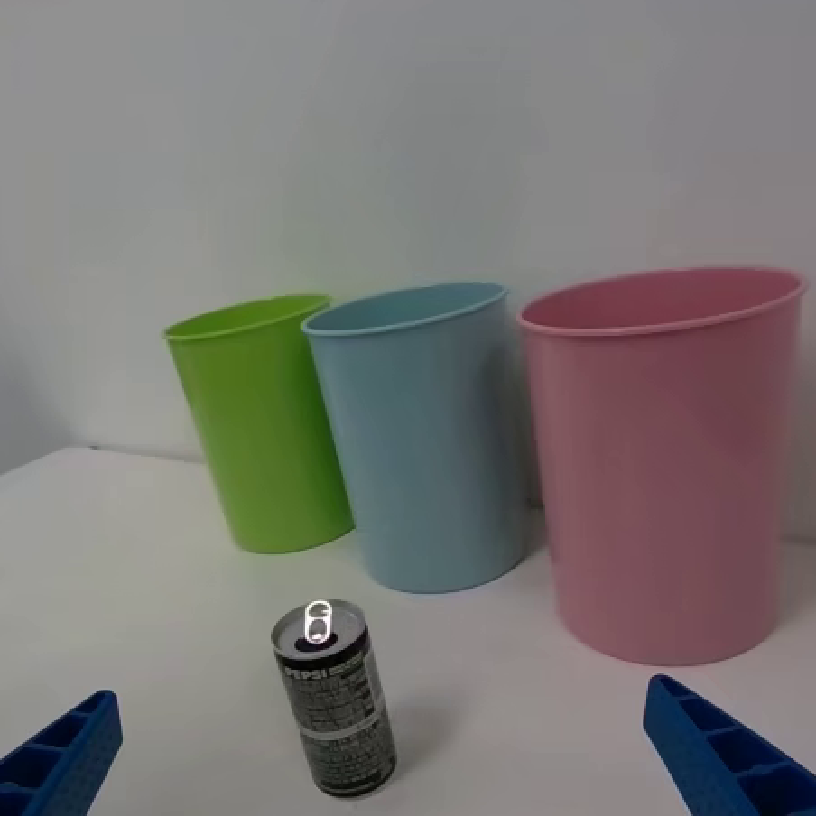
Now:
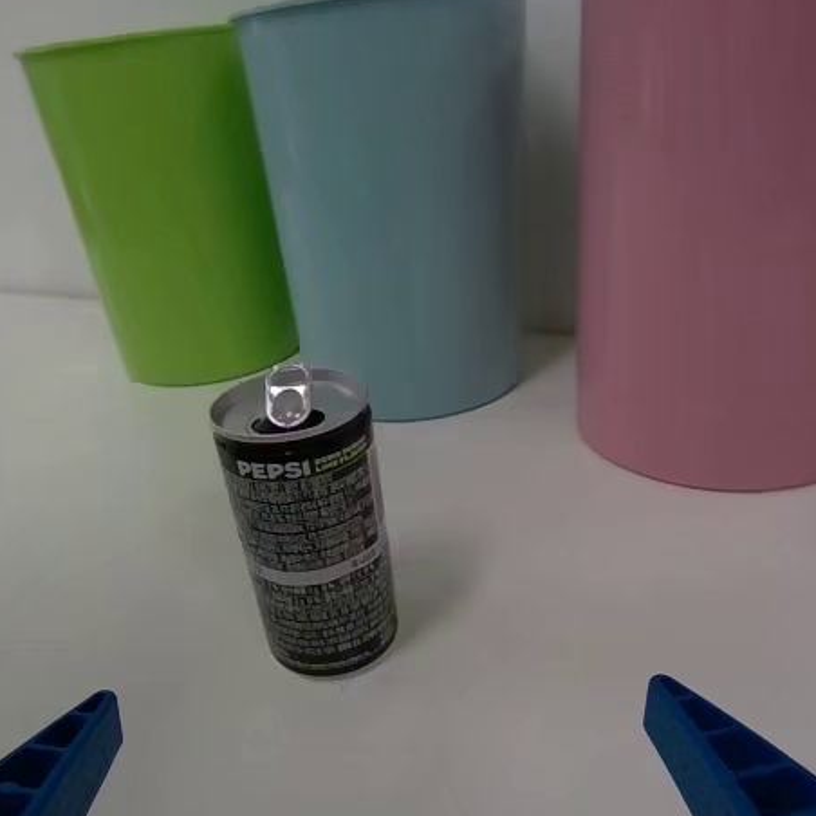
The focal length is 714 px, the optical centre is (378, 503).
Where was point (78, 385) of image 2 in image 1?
[196, 549]
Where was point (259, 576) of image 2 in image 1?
[301, 732]
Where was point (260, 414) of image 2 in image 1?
[301, 635]
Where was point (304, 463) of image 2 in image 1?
[322, 670]
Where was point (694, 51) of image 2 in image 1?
[580, 394]
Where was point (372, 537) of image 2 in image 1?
[370, 709]
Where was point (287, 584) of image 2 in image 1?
[317, 738]
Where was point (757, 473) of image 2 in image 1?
[670, 654]
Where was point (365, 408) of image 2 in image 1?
[363, 631]
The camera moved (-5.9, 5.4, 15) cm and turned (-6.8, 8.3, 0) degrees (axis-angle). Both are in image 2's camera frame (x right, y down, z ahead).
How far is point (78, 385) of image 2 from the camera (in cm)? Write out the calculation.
Same point in image 1: (196, 549)
Lens distortion: small
With the camera's turn undone = (196, 549) rotated by (6.8, -8.3, 0) degrees = (81, 464)
Shift in y = 464 - 385 = 79 px
Pixels from centre = 464 - 503 = -39 px
Depth = (focal length * move down - pixels from centre * move ahead) / shift = (714 * 5.4 - (-39) * 15) / 79 = (3855.6 - (-585)) / 79 = 4440.6 / 79 = 56.2 cm
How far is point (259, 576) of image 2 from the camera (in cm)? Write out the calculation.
Same point in image 1: (301, 732)
Lens distortion: small
With the camera's turn undone = (301, 732) rotated by (6.8, -8.3, 0) degrees = (198, 646)
Shift in y = 646 - 576 = 70 px
Pixels from centre = 646 - 503 = 143 px
Depth = (focal length * move down - pixels from centre * move ahead) / shift = (714 * 5.4 - 143 * 15) / 70 = (3855.6 - 2145) / 70 = 1710.6 / 70 = 24.4 cm
